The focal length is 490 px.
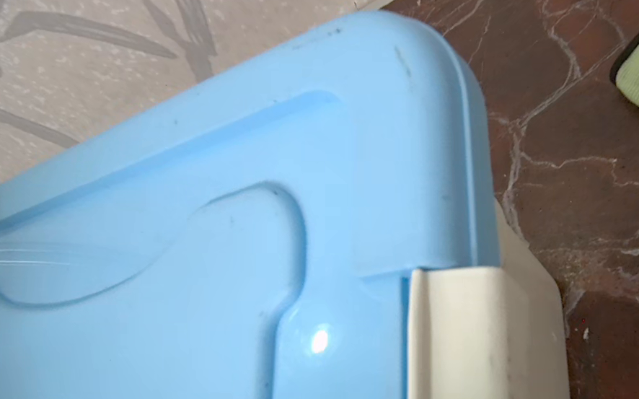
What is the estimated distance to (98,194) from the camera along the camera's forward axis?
20.9cm

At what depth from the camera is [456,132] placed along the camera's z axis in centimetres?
10.7

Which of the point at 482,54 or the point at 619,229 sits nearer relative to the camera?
the point at 619,229

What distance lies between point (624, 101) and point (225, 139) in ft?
0.719

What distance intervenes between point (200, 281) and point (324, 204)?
46 millimetres

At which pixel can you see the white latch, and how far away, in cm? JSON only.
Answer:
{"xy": [475, 376], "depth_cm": 8.5}

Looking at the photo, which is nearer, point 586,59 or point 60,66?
point 586,59

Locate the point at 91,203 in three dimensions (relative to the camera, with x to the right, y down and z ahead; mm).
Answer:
(-80, 3, 211)

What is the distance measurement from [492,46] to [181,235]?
25.2 centimetres

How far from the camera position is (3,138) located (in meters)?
0.662

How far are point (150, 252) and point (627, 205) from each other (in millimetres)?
223

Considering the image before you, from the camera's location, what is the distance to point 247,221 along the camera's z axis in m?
0.143

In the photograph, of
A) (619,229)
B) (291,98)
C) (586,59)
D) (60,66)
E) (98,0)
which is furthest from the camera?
(60,66)

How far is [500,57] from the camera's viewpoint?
31.9 centimetres

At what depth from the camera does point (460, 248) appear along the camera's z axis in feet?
0.316

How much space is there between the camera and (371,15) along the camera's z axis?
0.130 m

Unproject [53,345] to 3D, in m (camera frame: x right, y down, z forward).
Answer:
(-0.090, 0.050, 0.199)

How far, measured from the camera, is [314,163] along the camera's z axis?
134 mm
